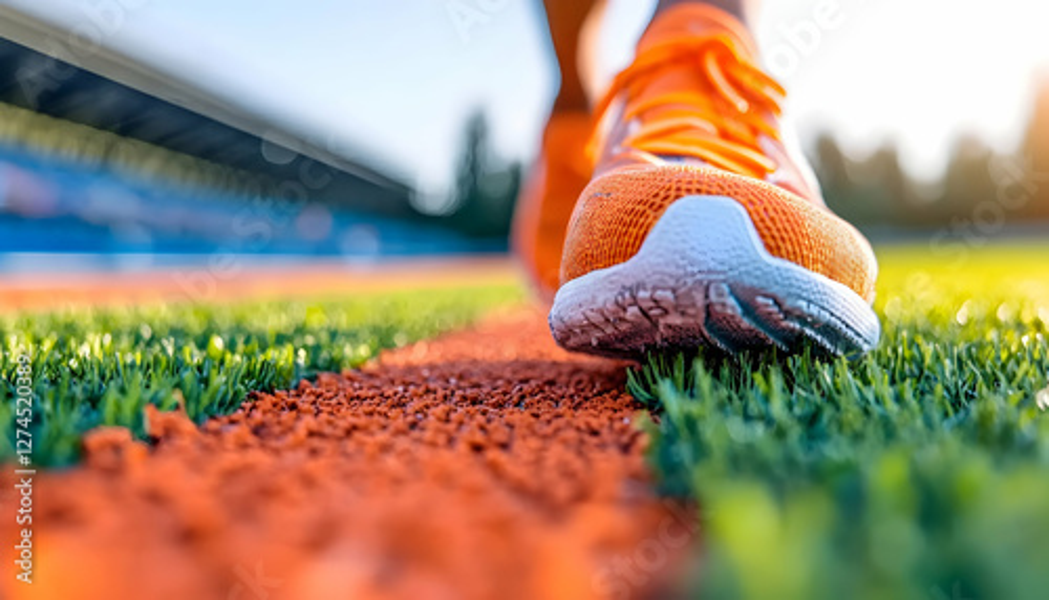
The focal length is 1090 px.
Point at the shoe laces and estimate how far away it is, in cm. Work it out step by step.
Pixel: (703, 105)
Endpoints: (613, 80), (775, 124)
Size in the image = sqrt((775 - 613)^2 + (124 - 80)^2) = 168 px
Actual size ≈ 6.8 cm
Distance = focal length * actual size / size in the image = 1090 * 6.8 / 168 = 44.1 cm
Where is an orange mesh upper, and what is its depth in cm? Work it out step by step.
Pixel: (762, 202)
Endpoints: (577, 206), (867, 244)
Size in the image = sqrt((867 - 577)^2 + (244 - 206)^2) = 292 px
Actual size ≈ 10.1 cm
Distance = focal length * actual size / size in the image = 1090 * 10.1 / 292 = 37.7 cm
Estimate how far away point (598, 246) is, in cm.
38.4
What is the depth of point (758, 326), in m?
0.36
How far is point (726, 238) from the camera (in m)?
0.35
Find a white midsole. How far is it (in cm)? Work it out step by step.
Pixel: (710, 292)
Endpoints: (559, 292), (865, 301)
Size in the image = sqrt((865 - 559)^2 + (301 - 292)^2) = 306 px
Actual size ≈ 10.0 cm
Distance = focal length * actual size / size in the image = 1090 * 10.0 / 306 = 35.6 cm
